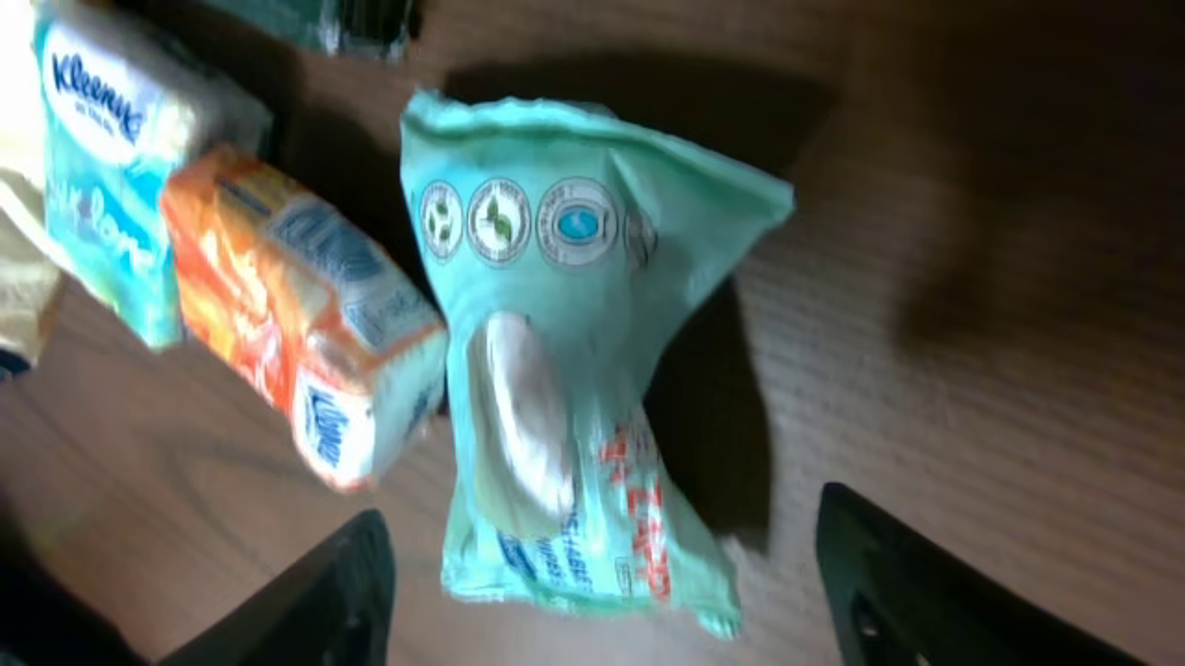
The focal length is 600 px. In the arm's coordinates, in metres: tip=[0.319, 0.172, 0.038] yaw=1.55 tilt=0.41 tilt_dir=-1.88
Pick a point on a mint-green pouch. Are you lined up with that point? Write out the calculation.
Mint-green pouch: at (554, 352)
Where the gripper would land: (617, 501)
Gap right in the image ≈ -0.012 m
Gap up in the image ≈ 0.028 m
Image right, in the arm's axes = (cos(yaw), sin(yaw)) = (cos(1.55), sin(1.55)) = (0.021, 1.000)
Image up, in the arm's axes = (-sin(yaw), cos(yaw)) = (-1.000, 0.021)
Move = gap right · image right + gap up · image up = -0.012 · (0.021, 1.000) + 0.028 · (-1.000, 0.021) = (-0.028, -0.011) m
Goal = tip + move = (0.319, 0.172) + (-0.028, -0.011) = (0.291, 0.161) m
Length of the move = √((-0.028)² + (-0.011)²) = 0.030 m
Lined up (within 0.02 m)? 0.030 ≥ 0.02, so no
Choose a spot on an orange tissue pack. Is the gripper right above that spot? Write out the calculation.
Orange tissue pack: at (304, 317)
Where the gripper would land: (617, 501)
Gap right in the image ≈ -0.068 m
Gap up in the image ≈ 0.028 m
Image right, in the arm's axes = (cos(yaw), sin(yaw)) = (cos(1.55), sin(1.55)) = (0.021, 1.000)
Image up, in the arm's axes = (-sin(yaw), cos(yaw)) = (-1.000, 0.021)
Move = gap right · image right + gap up · image up = -0.068 · (0.021, 1.000) + 0.028 · (-1.000, 0.021) = (-0.029, -0.067) m
Goal = tip + move = (0.319, 0.172) + (-0.029, -0.067) = (0.290, 0.105) m
Length of the move = √((-0.029)² + (-0.067)²) = 0.073 m
Lined up (within 0.02 m)? 0.073 ≥ 0.02, so no
